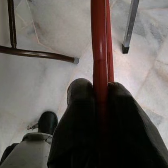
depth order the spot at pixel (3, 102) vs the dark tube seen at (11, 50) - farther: the spot at pixel (3, 102)
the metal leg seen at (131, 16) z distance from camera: 57.9 centimeters
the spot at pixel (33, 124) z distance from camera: 60.9 centimeters
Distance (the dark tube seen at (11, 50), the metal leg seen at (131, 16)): 41.4 centimeters
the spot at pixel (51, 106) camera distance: 61.5 centimeters
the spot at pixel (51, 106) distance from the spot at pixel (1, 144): 21.3 centimeters
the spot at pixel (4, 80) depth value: 61.2 centimeters
